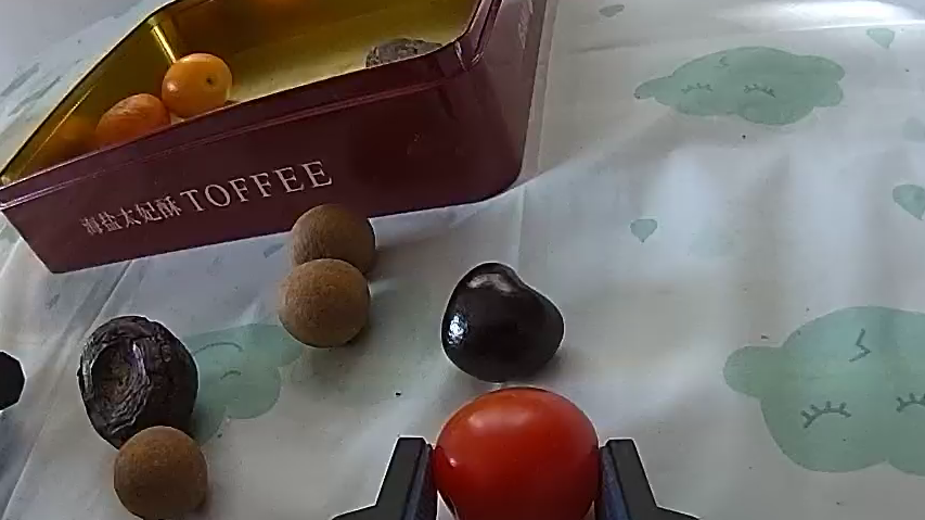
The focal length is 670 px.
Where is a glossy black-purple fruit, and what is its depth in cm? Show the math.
Pixel: (503, 321)
Opposite edges: (452, 290), (545, 368)
Span in pixels = √((545 - 452)² + (368 - 290)²) = 121 px
Actual span ≈ 2.7 cm
Depth = focal length × actual span / span in pixels = 670 × 2.7 / 121 = 15.0 cm
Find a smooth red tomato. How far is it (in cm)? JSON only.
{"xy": [515, 483], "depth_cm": 10.8}
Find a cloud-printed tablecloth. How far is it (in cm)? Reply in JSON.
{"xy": [897, 201], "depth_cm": 16.0}
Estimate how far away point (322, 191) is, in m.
0.207
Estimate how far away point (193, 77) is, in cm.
29.0
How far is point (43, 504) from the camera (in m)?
0.165
